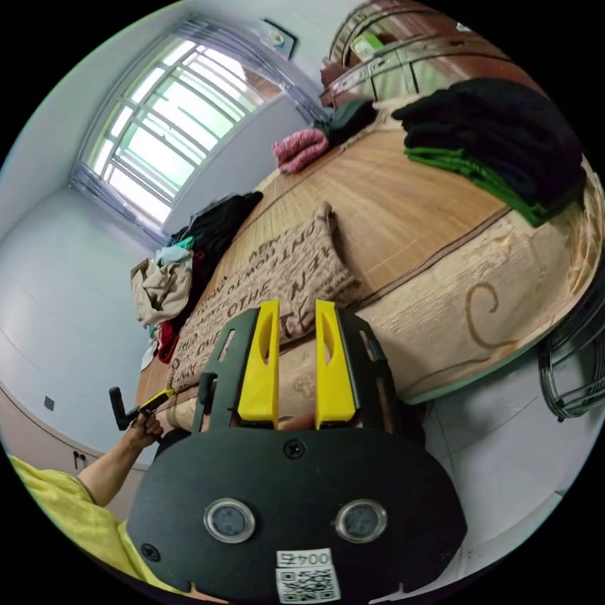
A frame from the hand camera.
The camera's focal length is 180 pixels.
### How distant is the spot at x=351, y=324 from the spot at x=426, y=231 (cm)?
18.6

### Give the depth of the spot at x=214, y=208 relative to the camera. Use cm.
87.1

### Estimate how far from the lens the spot at x=226, y=243 is. Use cm.
83.8

### Of the two, the spot at x=226, y=408 and the spot at x=260, y=175, which is closest to the camera?
spot at x=226, y=408

### For the spot at x=426, y=231 and the spot at x=257, y=214, which is farther from the camera?
spot at x=257, y=214

### How far into the scene is the spot at x=351, y=324, counting from the camera (cm)?
9.7

### What distance separates the spot at x=226, y=243 from the spot at x=226, y=408 (cm)?
91.7

### What distance separates the spot at x=214, y=208 from the spot at x=257, y=214 (cm)?
31.5

